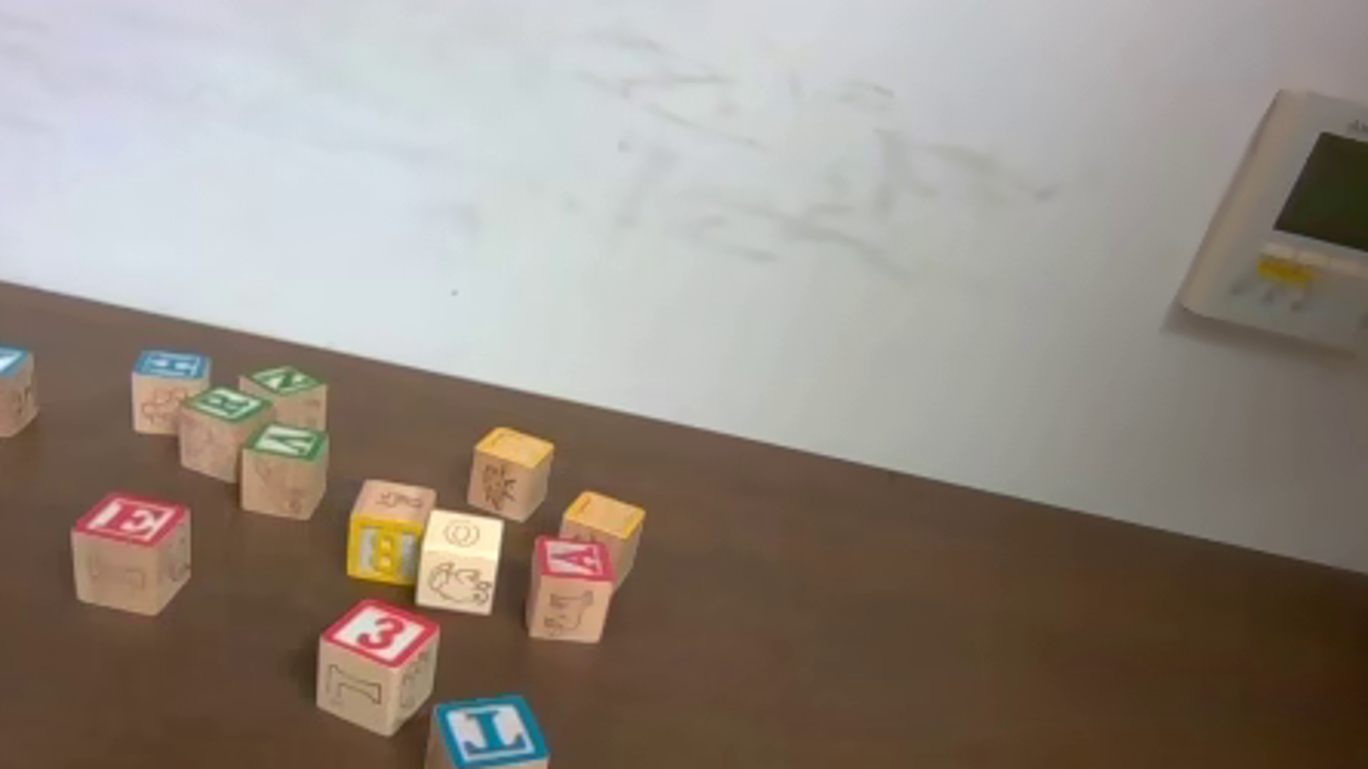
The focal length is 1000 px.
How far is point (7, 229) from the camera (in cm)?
57.5
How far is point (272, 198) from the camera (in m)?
0.564
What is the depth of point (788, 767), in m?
0.375
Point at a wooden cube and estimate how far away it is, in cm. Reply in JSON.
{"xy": [130, 536], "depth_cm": 35.3}
